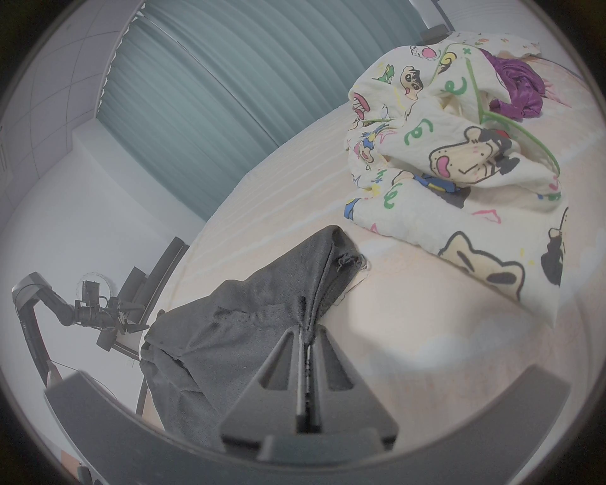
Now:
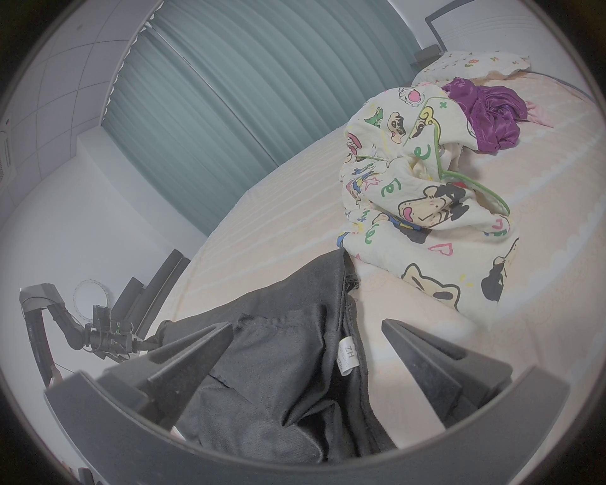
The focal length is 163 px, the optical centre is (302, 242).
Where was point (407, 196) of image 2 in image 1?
[442, 141]
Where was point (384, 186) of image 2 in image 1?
[408, 131]
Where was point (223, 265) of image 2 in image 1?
[217, 248]
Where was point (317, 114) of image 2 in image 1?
[319, 93]
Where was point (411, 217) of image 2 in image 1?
[447, 170]
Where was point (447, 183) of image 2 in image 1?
[488, 129]
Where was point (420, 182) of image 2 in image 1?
[458, 120]
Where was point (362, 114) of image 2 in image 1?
[370, 74]
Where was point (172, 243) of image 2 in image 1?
[172, 231]
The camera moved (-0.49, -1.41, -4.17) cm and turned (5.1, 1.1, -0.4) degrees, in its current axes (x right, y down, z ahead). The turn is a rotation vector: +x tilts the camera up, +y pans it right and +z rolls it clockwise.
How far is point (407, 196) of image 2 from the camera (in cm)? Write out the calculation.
Same point in image 1: (442, 141)
Lens distortion: too large to triangulate
Depth by eye ≈ 11.3 cm
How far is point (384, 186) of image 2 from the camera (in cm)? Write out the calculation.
Same point in image 1: (408, 131)
Lens distortion: too large to triangulate
Depth by eye ≈ 13.2 cm
